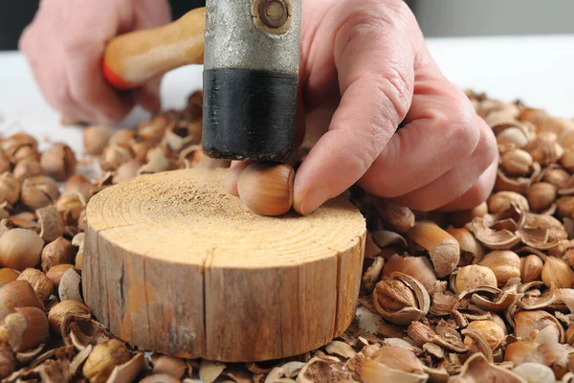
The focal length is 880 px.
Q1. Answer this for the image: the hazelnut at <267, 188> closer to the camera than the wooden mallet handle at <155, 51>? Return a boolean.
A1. True

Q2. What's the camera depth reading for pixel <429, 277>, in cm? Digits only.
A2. 35.9

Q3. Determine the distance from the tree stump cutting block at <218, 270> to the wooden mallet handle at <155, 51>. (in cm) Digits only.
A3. 16.0

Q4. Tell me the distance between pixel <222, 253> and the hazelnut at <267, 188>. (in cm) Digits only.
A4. 3.6

